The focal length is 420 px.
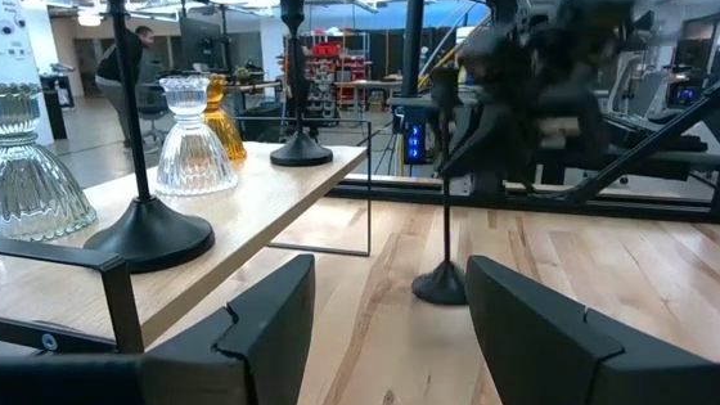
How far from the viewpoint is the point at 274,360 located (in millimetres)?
72

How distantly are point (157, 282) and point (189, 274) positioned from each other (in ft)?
0.05

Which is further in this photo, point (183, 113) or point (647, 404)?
point (183, 113)

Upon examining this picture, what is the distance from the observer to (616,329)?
0.220 feet

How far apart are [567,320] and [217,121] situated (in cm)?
44.8

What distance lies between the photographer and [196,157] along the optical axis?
0.36 m

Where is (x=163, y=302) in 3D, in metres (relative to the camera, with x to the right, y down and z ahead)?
(-0.096, 0.049, 0.201)

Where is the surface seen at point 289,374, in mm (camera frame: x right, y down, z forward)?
(-14, 34, 82)

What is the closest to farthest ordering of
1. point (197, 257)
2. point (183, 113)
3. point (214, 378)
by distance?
point (214, 378) → point (197, 257) → point (183, 113)

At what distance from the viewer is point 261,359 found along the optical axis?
0.213 ft

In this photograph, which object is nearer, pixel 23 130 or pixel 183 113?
pixel 23 130

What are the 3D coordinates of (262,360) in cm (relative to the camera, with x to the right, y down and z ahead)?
(-1.5, 2.5, 6.6)

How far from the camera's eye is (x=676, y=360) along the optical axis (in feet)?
0.19

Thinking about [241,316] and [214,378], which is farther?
[241,316]

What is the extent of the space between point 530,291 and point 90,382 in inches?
2.93

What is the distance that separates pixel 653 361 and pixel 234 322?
0.06 m

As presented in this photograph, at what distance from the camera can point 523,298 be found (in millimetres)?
80

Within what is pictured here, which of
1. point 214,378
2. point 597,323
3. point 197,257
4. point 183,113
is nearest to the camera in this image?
point 214,378

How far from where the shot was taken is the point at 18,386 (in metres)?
0.04

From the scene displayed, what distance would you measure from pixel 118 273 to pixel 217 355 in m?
0.13

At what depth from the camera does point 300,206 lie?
0.34 meters

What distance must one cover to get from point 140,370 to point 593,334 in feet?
0.21

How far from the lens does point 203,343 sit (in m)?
0.06
